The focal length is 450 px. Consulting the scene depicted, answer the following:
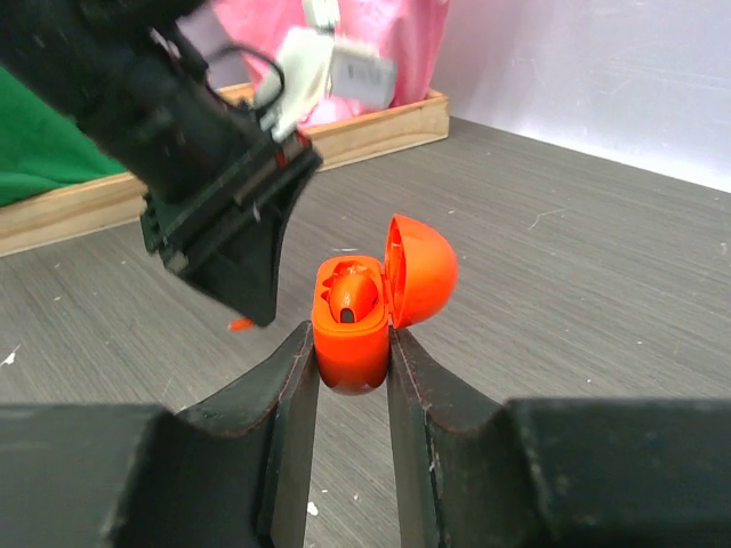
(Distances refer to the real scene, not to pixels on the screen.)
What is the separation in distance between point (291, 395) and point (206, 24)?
79.7 centimetres

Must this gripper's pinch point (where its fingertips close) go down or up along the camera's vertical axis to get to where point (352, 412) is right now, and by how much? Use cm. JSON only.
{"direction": "down", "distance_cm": 7.1}

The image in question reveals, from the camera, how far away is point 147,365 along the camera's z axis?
0.339m

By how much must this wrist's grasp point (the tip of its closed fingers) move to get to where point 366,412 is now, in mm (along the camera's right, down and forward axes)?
(7, 71, 148)

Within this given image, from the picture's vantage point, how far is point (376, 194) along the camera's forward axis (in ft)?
1.659

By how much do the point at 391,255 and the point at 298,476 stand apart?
0.064 meters

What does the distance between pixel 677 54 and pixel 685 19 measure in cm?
3.1

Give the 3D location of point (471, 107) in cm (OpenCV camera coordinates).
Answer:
(16.6, -25.4, 66.3)

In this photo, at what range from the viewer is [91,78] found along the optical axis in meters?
0.176

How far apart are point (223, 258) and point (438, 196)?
30.6 centimetres

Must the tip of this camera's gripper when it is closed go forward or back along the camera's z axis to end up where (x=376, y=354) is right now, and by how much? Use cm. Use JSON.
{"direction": "back", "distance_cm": 3.4}

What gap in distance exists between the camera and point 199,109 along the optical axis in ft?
0.669

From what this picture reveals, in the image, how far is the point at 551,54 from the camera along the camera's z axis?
21.61 inches

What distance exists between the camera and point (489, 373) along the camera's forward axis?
0.314 m

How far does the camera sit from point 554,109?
57.8 centimetres

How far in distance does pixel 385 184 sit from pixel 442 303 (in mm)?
424

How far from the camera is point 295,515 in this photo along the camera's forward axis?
0.092m

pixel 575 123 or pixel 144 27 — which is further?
pixel 575 123

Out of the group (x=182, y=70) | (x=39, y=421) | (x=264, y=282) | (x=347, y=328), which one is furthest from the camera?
(x=264, y=282)

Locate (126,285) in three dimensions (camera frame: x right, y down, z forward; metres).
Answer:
(-0.216, 0.006, 0.413)

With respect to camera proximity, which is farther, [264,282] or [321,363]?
[264,282]

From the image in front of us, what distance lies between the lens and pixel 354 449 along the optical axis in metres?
0.278

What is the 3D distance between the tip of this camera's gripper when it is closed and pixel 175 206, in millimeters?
127

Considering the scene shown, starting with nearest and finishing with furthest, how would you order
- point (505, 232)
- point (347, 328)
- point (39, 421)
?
point (39, 421) → point (347, 328) → point (505, 232)

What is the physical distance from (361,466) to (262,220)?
156 mm

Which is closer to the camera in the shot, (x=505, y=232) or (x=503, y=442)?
(x=503, y=442)

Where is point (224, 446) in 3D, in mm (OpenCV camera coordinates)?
(-14, 17, 46)
